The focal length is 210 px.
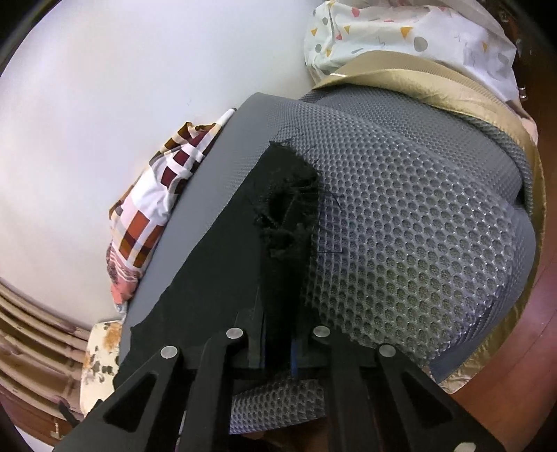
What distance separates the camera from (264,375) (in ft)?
0.22

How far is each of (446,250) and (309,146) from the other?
13.7 centimetres

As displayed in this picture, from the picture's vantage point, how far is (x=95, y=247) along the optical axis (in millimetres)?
672

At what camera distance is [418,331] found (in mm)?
71

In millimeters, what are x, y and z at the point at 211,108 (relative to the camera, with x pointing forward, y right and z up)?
(541, -197, 382)

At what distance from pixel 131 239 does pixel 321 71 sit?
70.0cm

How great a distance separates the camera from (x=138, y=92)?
16.91 inches

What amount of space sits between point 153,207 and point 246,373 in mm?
566

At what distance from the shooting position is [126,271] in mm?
565

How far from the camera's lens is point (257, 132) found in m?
0.28

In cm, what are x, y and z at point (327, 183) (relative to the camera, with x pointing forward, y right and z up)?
(14.2, 3.4, 3.6)

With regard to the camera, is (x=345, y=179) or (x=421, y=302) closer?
(x=421, y=302)

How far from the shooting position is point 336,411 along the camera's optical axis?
42mm

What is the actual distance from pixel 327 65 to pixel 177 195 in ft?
1.68

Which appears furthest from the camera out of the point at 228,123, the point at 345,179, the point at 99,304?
the point at 99,304

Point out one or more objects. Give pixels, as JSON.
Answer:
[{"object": "frayed leg hem", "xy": [289, 212]}, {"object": "black pants", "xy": [216, 264]}]

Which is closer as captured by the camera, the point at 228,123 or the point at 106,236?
the point at 228,123

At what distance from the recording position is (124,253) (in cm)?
53.8
